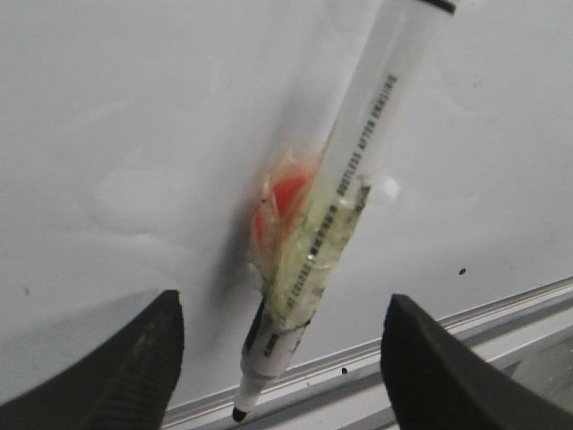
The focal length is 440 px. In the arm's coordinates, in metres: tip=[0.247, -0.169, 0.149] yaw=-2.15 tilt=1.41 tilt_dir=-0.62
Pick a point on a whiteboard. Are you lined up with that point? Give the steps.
Whiteboard: pixel (148, 111)
Spot straight below the gripper: (282, 333)
Offset right in the picture ≈ -0.042 m
Offset up in the picture ≈ 0.007 m
Picture right, in the arm's axes = (cos(yaw), sin(yaw)) = (cos(-2.15), sin(-2.15)) = (-0.547, -0.837)
Picture up, in the arm's axes = (-sin(yaw), cos(yaw)) = (0.837, -0.547)
Move = offset right × picture right + offset up × picture up = -0.042 × (-0.547, -0.837) + 0.007 × (0.837, -0.547) = (0.029, 0.031) m
Target = tip + move = (0.247, -0.169) + (0.029, 0.031) = (0.276, -0.138) m
Distance to move = √(0.029² + 0.031²) = 0.042 m
Lined up (within 0.02 m)? 0.042 ≥ 0.02, so no
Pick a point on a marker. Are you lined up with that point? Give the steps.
Marker: pixel (313, 201)
Spot straight below the gripper: (282, 333)
Offset right in the picture ≈ 0.000 m
Offset up in the picture ≈ 0.012 m
Picture right, in the arm's axes = (cos(yaw), sin(yaw)) = (cos(-2.15), sin(-2.15)) = (-0.547, -0.837)
Picture up, in the arm's axes = (-sin(yaw), cos(yaw)) = (0.837, -0.547)
Move = offset right × picture right + offset up × picture up = 0.000 × (-0.547, -0.837) + 0.012 × (0.837, -0.547) = (0.010, -0.007) m
Target = tip + move = (0.247, -0.169) + (0.010, -0.007) = (0.257, -0.176) m
Distance to move = √(0.010² + (-0.007)²) = 0.012 m
Lined up (within 0.02 m)? 0.012 < 0.02, so yes
